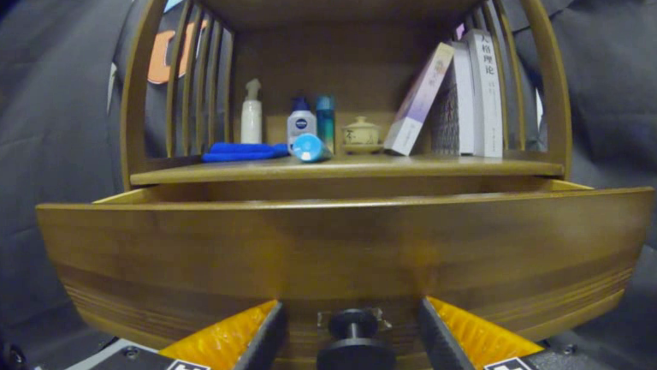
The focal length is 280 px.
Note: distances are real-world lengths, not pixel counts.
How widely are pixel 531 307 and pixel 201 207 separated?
225 mm

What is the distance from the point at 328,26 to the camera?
1.812 ft

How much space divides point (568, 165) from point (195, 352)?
391 millimetres

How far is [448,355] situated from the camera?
8.1cm

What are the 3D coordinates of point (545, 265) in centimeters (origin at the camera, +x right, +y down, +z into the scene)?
(13.9, 5.8, 12.9)

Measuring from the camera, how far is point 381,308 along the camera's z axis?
0.451ft

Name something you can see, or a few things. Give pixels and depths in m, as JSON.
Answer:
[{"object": "white spray bottle", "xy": [251, 113], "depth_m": 0.556}, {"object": "folded blue cloth", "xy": [243, 151], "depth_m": 0.471}, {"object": "dark round knob", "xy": [354, 351], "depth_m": 0.096}, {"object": "countertop", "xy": [396, 165], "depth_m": 0.261}, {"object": "small lidded pot", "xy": [362, 133], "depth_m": 0.515}]

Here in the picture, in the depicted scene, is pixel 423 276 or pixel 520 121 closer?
pixel 423 276

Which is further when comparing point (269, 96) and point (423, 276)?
point (269, 96)

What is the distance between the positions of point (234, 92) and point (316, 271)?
0.594 m

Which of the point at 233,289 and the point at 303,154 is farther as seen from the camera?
the point at 303,154

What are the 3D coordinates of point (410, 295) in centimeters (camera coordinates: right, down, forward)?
(4.4, 6.9, 13.5)

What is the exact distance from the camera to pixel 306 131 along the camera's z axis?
56.1 centimetres

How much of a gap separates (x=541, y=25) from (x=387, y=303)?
42.0 cm

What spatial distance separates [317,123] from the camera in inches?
22.86

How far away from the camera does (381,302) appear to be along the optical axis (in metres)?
0.136

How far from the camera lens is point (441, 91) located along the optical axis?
1.604ft

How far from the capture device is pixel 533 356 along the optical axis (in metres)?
0.055
